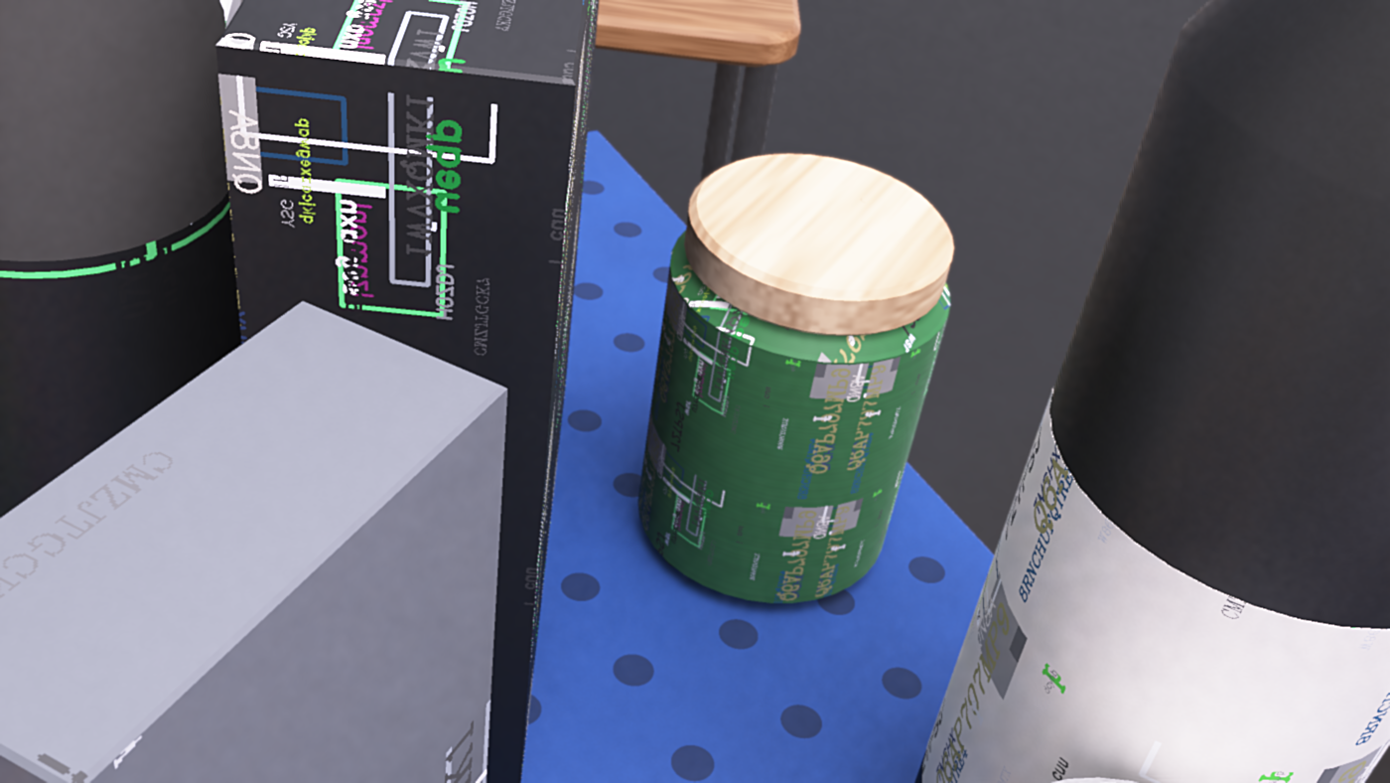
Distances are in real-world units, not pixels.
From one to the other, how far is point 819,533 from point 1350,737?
18.0 cm

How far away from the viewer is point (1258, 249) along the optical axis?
22.0 centimetres

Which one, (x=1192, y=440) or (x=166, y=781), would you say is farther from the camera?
(x=1192, y=440)

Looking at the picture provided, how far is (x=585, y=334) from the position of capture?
54.9cm

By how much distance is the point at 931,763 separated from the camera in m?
0.34

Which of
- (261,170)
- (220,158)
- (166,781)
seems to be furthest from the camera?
(220,158)

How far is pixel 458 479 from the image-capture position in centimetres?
22.4

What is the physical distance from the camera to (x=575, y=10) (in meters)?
0.27

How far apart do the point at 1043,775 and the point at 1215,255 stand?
0.405 feet

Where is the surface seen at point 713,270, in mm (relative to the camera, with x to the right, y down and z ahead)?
(5, -33, 389)

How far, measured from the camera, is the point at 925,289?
388 mm

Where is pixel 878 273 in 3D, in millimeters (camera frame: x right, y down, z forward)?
(49, -32, 385)

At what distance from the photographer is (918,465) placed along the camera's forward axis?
1.51 m

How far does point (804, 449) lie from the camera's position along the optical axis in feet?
1.32

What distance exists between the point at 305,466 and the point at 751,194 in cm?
22.5

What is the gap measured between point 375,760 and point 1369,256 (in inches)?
6.80

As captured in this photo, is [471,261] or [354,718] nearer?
[354,718]

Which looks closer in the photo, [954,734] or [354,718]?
[354,718]

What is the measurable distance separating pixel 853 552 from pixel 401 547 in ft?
0.81

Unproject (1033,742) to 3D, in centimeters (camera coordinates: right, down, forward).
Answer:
(7.0, 7.3, 29.7)

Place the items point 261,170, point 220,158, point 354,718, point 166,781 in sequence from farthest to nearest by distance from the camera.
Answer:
point 220,158 > point 261,170 > point 354,718 > point 166,781

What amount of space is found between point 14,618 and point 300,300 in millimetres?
111

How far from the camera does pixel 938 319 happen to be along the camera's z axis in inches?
15.93
